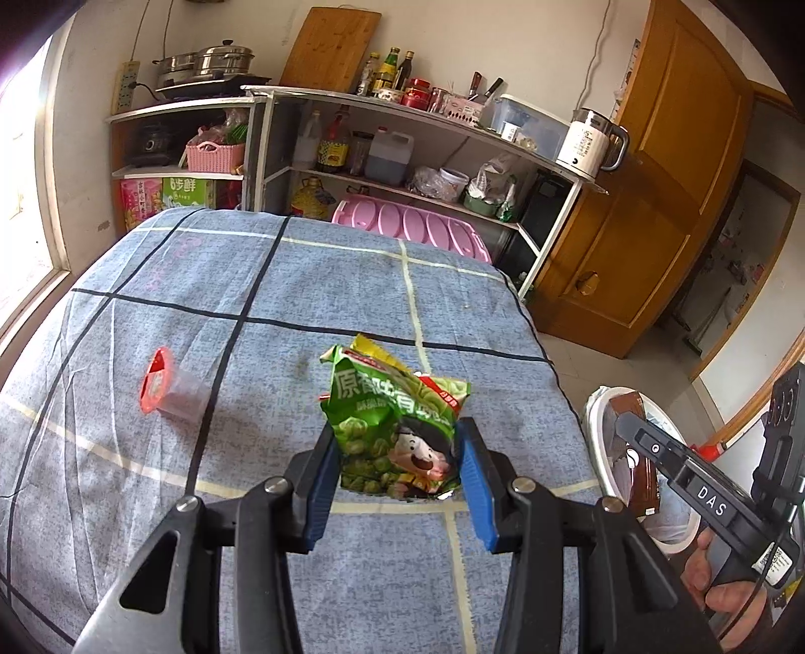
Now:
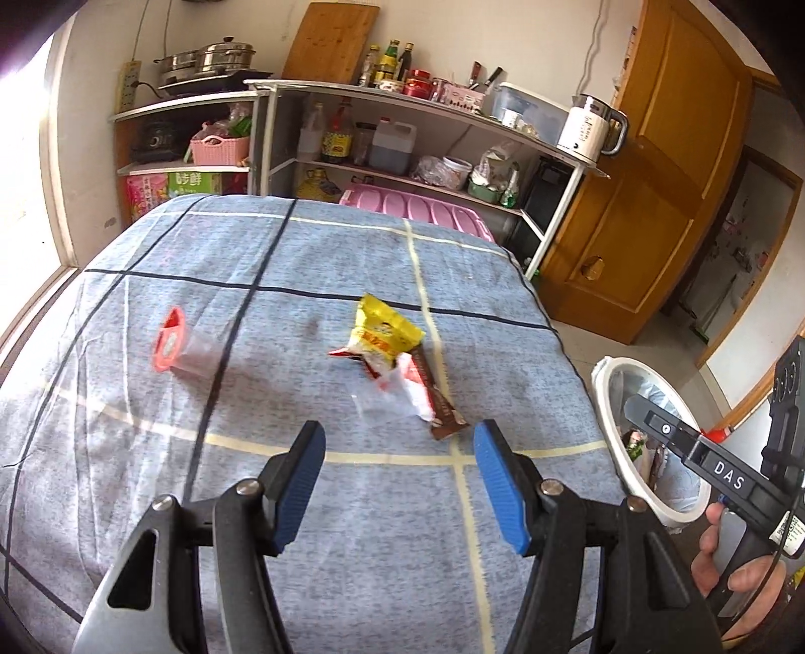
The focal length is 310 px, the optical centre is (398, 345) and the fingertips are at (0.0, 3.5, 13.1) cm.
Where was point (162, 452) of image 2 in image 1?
[153, 497]
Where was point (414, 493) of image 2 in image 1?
[405, 542]
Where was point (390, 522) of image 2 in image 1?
[381, 571]
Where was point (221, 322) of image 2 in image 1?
[209, 358]
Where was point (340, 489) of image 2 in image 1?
[332, 539]
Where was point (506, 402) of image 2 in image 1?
[500, 444]
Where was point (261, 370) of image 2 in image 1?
[250, 413]
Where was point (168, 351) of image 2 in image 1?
[154, 390]
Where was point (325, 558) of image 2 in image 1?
[318, 604]
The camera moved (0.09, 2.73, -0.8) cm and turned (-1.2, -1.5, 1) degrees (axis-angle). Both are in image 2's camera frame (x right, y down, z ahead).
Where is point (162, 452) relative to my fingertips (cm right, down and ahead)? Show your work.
Same point in image 1: (153, 497)
Lens distortion: too large to triangulate
Estimated depth: about 14.4 cm
Right of the camera: about -14.7 cm
Down from the camera: about 6.6 cm
From the fingertips = (right, down, depth) - fingertips = (-14.7, 6.6, 14.4) - (0.0, 3.5, 13.1) = (-14.7, 3.1, 1.3) cm
Between the fingers? no
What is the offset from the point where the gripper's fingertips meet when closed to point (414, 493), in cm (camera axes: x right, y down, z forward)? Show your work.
Same point in image 1: (405, 542)
Lens distortion: too large to triangulate
Estimated depth: about 17.4 cm
Right of the camera: about 1.0 cm
Down from the camera: about 9.0 cm
From the fingertips = (right, down, depth) - fingertips = (1.0, 9.0, 17.4) - (0.0, 3.5, 13.1) = (1.0, 5.5, 4.3) cm
Between the fingers? no
